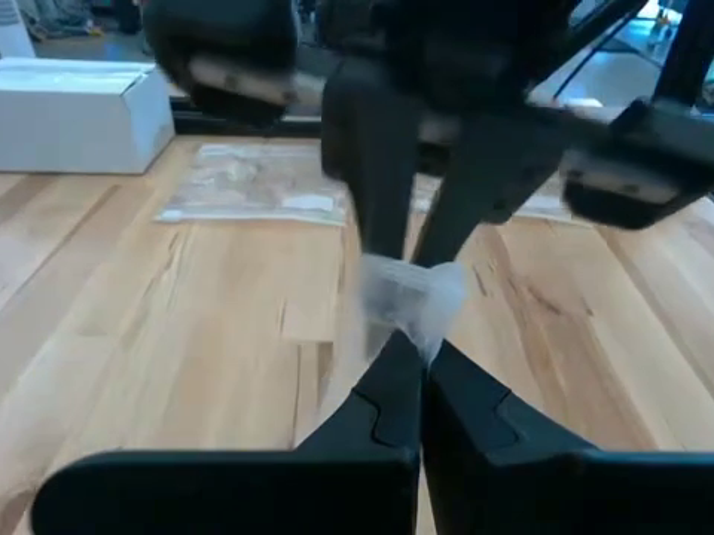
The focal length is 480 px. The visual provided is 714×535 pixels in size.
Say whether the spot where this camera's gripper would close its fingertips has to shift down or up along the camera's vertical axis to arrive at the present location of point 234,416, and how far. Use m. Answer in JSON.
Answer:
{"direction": "down", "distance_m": 0.059}

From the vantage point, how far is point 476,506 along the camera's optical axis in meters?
0.06

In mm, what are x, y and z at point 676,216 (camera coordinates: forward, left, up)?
(435, -297, 48)

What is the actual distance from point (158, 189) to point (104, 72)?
0.13m

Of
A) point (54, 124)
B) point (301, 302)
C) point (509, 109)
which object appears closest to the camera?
point (509, 109)

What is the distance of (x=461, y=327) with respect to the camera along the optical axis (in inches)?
12.34

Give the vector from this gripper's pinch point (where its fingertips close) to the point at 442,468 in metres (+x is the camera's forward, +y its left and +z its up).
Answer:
(-0.031, 0.000, -0.013)

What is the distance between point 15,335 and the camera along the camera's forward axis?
30.2 centimetres

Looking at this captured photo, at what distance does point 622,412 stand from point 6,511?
30.8 centimetres

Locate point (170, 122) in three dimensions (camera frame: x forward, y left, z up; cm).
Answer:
(52.9, 20.2, 15.7)

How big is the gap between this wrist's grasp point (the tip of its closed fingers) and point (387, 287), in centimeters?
2.1

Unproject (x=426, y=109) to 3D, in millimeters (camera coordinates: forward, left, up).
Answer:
(153, -22, 50)

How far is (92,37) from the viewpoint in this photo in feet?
11.31

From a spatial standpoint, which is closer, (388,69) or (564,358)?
(388,69)

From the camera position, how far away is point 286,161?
0.50 meters

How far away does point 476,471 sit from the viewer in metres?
0.06

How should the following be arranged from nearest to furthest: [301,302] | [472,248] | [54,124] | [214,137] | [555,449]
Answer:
[555,449], [301,302], [472,248], [54,124], [214,137]

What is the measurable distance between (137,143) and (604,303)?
1.396 ft

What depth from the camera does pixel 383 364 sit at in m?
0.09

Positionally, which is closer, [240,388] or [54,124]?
[240,388]

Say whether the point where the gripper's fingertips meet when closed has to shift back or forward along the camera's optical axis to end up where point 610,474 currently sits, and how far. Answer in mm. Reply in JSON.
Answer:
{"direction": "back", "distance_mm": 75}

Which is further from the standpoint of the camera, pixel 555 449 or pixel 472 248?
pixel 472 248

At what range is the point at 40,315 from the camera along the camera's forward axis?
31.6cm

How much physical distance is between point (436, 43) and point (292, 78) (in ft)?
0.16

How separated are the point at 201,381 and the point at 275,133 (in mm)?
348

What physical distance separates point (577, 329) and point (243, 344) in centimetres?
21.7

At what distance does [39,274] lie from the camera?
0.35 metres
